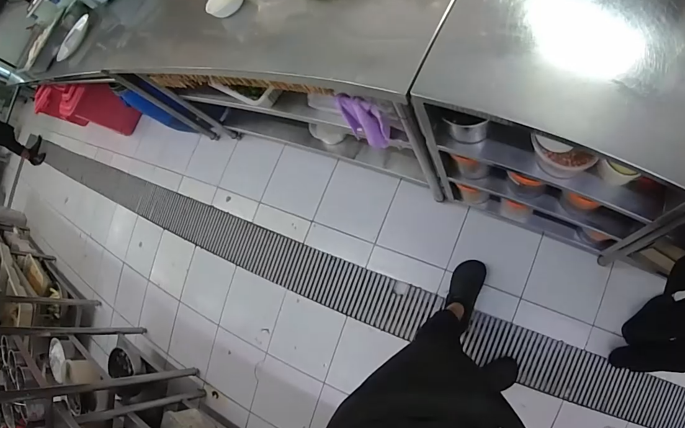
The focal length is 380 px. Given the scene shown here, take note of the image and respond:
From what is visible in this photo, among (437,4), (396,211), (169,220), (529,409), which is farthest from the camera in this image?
(169,220)

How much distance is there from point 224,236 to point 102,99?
63.61 inches

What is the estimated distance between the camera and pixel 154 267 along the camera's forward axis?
6.566 feet

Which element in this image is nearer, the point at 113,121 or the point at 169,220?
the point at 169,220

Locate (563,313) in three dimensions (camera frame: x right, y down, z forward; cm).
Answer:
(80.4, 35.1, 119.6)

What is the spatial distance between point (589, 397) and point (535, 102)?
1.162 meters

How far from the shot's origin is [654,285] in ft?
3.445

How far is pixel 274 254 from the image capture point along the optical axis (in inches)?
66.91

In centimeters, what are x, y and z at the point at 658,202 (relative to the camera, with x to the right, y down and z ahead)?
(68.1, -5.8, 62.9)

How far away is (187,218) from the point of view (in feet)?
6.414

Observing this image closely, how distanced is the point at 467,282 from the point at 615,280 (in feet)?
1.926

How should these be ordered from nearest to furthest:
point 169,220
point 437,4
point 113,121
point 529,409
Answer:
point 437,4, point 529,409, point 169,220, point 113,121

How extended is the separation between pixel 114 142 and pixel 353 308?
2100 mm

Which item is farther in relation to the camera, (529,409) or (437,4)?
(529,409)

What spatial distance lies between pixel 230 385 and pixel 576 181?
5.381 ft

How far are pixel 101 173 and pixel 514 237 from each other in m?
2.758

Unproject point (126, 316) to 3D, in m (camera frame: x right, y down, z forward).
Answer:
(-1.318, 0.528, 1.963)

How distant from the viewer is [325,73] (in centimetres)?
74.1

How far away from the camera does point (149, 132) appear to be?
2.194 meters

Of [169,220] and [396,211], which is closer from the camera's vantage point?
[396,211]

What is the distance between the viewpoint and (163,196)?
206.0cm

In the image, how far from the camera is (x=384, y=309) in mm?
1484

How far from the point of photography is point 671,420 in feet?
2.992
